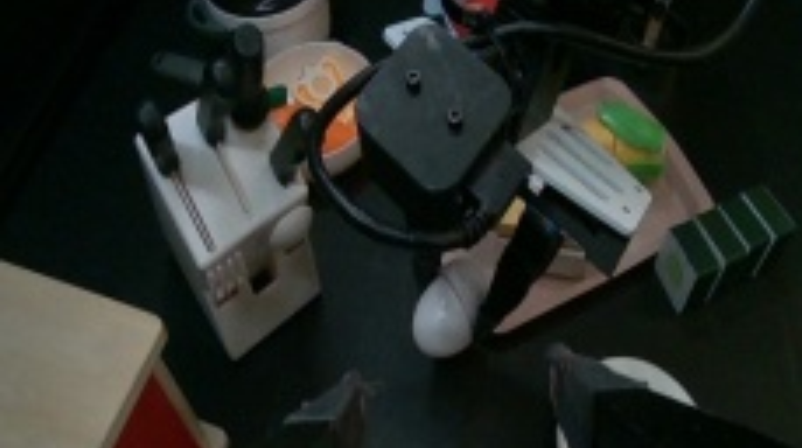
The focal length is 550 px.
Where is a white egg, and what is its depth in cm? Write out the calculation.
Pixel: (446, 313)
Opposite edges: (422, 298), (473, 313)
Apparent size = sqrt((473 - 422)^2 + (313 - 298)^2) = 53 px
Actual size: about 3.5 cm
Depth = focal length * actual size / apparent size = 550 * 3.5 / 53 = 36.3 cm
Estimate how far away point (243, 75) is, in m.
0.327
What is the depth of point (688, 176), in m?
0.487
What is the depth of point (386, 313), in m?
0.437
